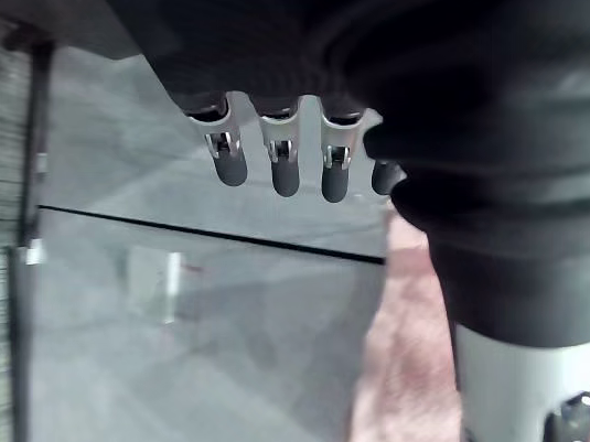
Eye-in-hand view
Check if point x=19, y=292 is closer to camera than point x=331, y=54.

No.

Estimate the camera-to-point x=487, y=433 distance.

6.7 cm from the camera.

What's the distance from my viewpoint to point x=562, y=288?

Maybe 5.0 cm.

